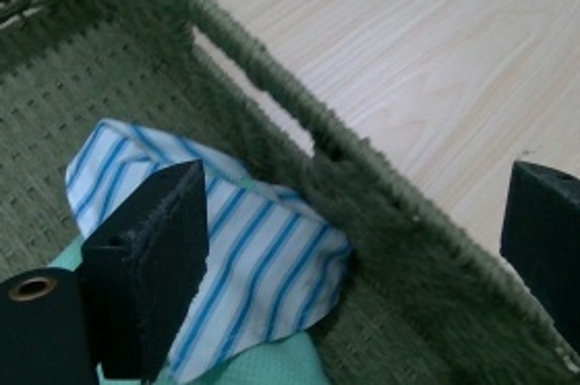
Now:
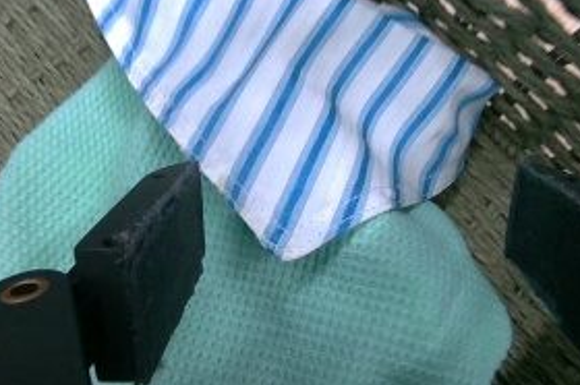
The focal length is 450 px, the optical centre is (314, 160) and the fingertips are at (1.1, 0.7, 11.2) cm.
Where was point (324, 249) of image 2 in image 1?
[211, 374]
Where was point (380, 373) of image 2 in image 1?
out of view
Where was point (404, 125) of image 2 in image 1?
[284, 277]
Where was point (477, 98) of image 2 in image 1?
[339, 254]
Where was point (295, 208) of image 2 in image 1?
[190, 346]
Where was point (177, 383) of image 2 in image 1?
out of view
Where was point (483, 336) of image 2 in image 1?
out of view
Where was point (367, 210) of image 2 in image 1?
[240, 345]
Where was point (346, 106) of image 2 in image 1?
[239, 267]
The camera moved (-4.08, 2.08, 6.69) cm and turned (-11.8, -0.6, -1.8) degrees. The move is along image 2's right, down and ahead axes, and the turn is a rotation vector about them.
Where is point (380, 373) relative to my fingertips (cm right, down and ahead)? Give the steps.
In image 1: out of view, so can't triangulate
Depth by eye ≈ 12.0 cm
Right of the camera = (x - centre x) × depth / focal length = (380 - 314) × 12.0 / 450 = 1.8 cm
Down from the camera = (y - centre y) × depth / focal length = (373 - 160) × 12.0 / 450 = 5.7 cm
Offset = (right, down, depth) - fingertips = (1.8, 5.7, 12.0) - (1.1, 0.7, 11.2) = (0.7, 5.0, 0.8) cm
Between the fingers? no
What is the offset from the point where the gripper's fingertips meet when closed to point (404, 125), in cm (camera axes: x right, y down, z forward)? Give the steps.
In image 1: (284, 277)
Lens distortion: small
Corrected for the turn = (284, 277) rotated by (11.8, 0.6, 1.8) degrees = (287, 181)
Shift in x = 287 - 404 = -117 px
Pixels from centre = 287 - 314 = -27 px
Depth = (focal length × move right - pixels from centre × move ahead) / shift = (450 × (-4.08) - (-27) × 6.69) / (-117) = (-1836 - (-180.63)) / (-117) = -1655.37 / (-117) = 14.1 cm
Right of the camera = (x - centre x) × depth / focal length = (404 - 314) × 14.1 / 450 = 2.8 cm
Down from the camera = (y - centre y) × depth / focal length = (125 - 160) × 14.1 / 450 = -1.1 cm
Offset = (right, down, depth) - fingertips = (2.8, -1.1, 14.1) - (1.1, 0.7, 11.2) = (1.7, -1.8, 2.9) cm
Between the fingers? no
